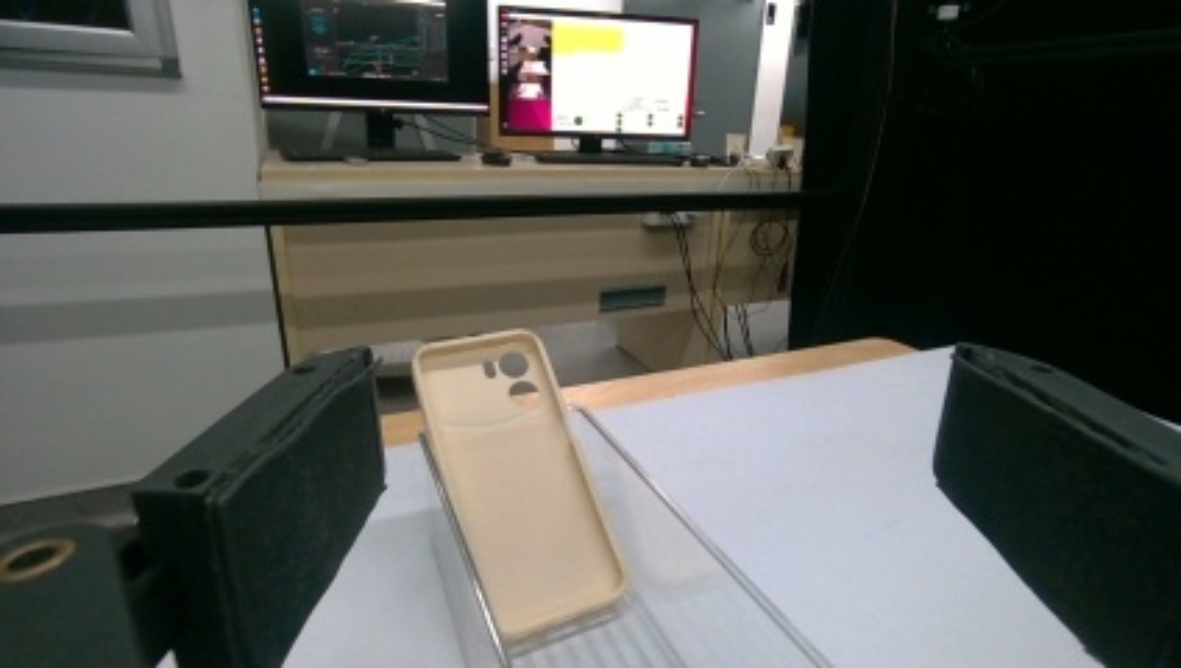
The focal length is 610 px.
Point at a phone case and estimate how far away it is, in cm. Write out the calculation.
Position in the image: (505, 452)
Opposite edges: (465, 339), (567, 619)
Span in the image = sqrt((567 - 465)^2 + (619 - 339)^2) = 298 px
True span ≈ 16.9 cm
Distance from the camera = focal length * true span / span in the image = 610 * 16.9 / 298 = 34.6 cm
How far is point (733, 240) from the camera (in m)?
1.83
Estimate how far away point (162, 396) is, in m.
1.30
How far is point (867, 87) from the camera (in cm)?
144.9
